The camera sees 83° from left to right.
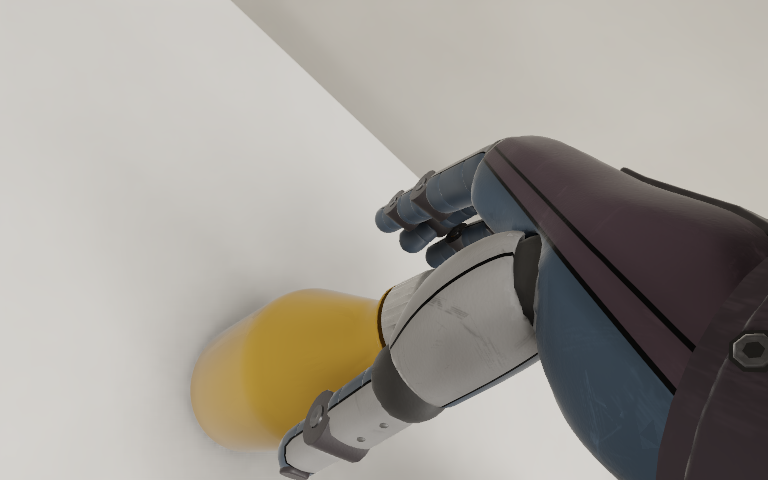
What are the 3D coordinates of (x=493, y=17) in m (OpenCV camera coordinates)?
(0.123, -0.250, 0.489)

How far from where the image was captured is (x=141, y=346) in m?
0.223

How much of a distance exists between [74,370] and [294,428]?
0.145 metres

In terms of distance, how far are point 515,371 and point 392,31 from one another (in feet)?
1.757

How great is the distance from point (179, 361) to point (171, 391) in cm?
1.5

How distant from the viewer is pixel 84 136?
9.60 inches

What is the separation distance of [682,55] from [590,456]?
0.423 meters

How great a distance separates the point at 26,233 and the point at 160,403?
105 mm

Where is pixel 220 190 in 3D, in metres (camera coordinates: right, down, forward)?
(-0.107, -0.032, 0.284)

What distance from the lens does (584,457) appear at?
16.58 inches

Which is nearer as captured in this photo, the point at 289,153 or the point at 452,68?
the point at 289,153

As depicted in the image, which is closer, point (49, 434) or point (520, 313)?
point (520, 313)

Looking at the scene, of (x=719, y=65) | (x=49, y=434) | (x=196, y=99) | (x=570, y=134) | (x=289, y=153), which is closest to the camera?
(x=49, y=434)

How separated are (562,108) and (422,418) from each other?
531 millimetres

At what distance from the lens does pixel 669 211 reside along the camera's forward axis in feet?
0.201

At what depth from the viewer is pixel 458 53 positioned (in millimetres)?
530

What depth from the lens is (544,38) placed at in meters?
0.488

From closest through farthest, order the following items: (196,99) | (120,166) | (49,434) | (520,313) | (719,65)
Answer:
(520,313)
(49,434)
(120,166)
(196,99)
(719,65)

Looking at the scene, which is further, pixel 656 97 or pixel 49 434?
pixel 656 97

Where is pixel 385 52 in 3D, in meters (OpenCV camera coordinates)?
(0.002, -0.241, 0.559)

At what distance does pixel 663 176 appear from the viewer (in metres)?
0.557

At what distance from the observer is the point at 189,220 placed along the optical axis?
10.38 inches

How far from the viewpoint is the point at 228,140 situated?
0.302m
